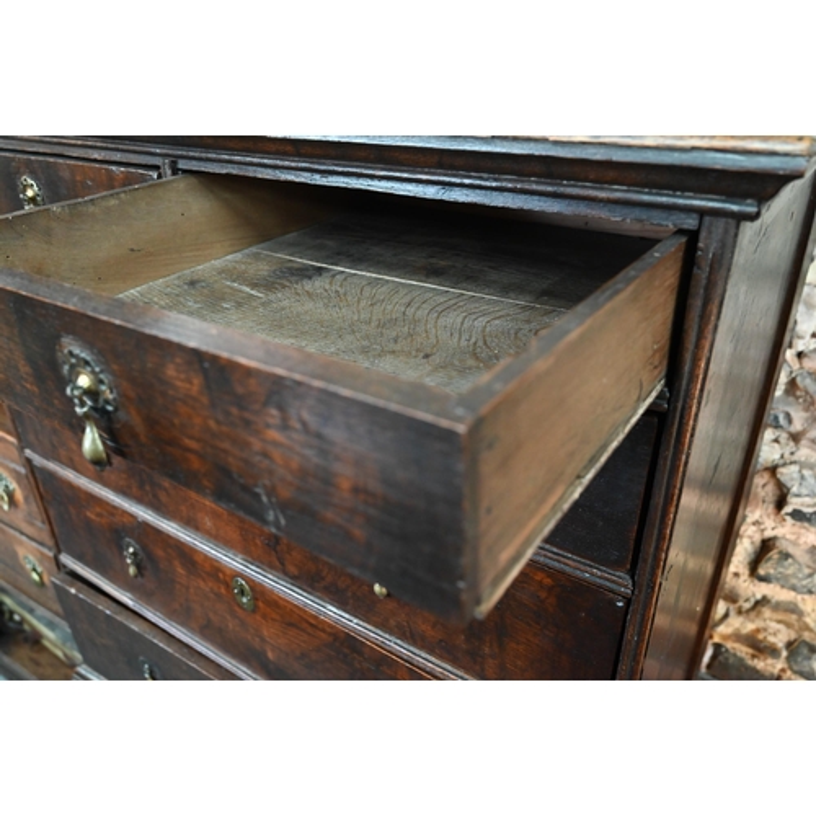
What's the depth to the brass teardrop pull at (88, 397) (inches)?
25.8 inches.
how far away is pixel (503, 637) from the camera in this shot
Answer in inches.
31.8 inches.
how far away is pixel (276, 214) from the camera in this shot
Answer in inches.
36.6 inches.
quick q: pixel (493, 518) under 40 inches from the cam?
Yes.
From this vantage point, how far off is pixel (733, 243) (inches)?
25.8 inches.
